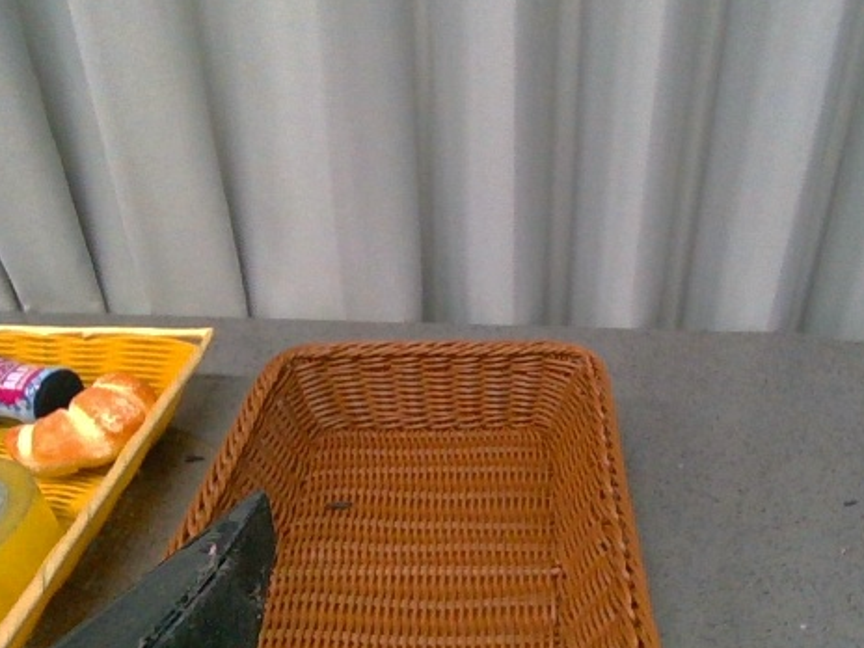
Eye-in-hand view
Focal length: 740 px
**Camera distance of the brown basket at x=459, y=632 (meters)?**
0.398

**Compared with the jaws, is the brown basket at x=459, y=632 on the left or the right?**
left

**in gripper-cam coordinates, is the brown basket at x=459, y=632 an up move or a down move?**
down

